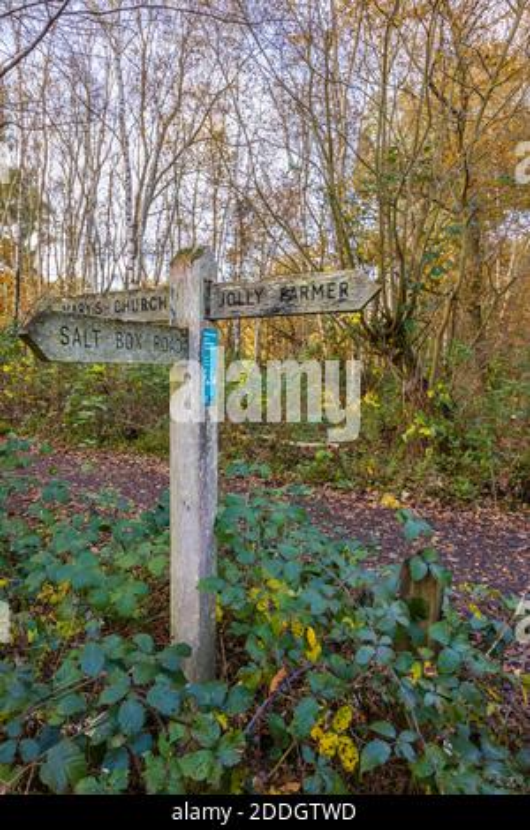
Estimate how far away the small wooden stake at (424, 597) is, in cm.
190.5
